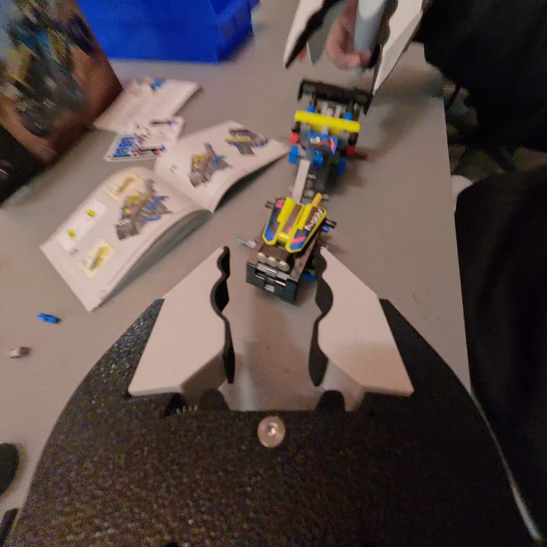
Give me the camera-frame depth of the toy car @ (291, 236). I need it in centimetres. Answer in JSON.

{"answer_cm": 15.5}

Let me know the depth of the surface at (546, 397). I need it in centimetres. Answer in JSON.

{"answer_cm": 14.1}

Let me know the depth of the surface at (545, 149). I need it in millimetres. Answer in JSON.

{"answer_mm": 301}

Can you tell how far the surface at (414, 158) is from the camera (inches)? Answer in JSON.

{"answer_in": 10.0}

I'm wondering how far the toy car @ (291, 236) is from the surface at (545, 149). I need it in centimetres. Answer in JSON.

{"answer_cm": 39.8}

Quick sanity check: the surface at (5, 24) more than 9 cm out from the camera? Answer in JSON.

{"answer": true}

